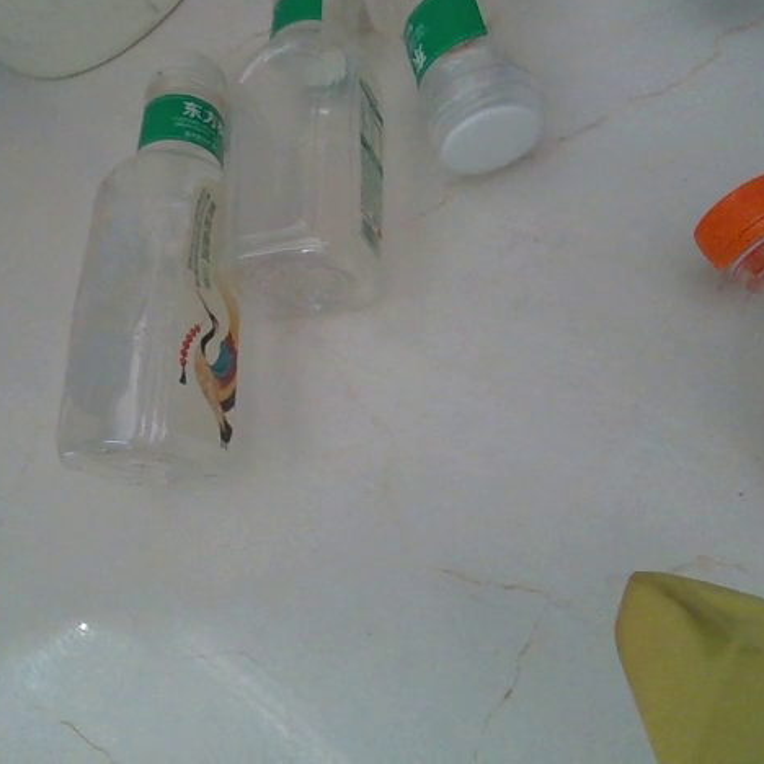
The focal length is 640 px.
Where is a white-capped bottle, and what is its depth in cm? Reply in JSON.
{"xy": [467, 79], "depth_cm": 22.8}
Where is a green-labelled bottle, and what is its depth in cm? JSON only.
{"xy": [152, 324], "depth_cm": 24.1}
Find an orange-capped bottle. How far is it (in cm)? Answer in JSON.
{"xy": [758, 221], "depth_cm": 18.1}
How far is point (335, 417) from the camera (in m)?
0.268
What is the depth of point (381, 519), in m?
0.248
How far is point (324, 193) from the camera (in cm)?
23.7
